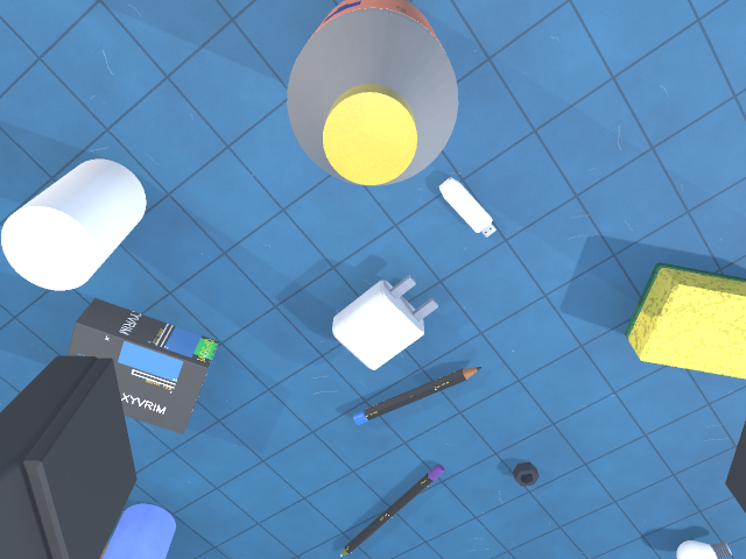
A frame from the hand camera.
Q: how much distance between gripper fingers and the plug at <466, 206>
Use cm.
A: It's 28.9 centimeters.
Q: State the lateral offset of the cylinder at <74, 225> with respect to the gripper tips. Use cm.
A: Probably 15.7 centimeters to the left.
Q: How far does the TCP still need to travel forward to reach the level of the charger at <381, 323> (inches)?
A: I'd say 10.4 inches.
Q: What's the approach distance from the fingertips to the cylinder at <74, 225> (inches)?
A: That'd be 8.2 inches.
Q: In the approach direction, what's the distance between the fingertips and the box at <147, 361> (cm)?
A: Roughly 26.1 centimeters ahead of the tips.
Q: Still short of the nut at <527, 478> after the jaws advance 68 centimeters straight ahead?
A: no
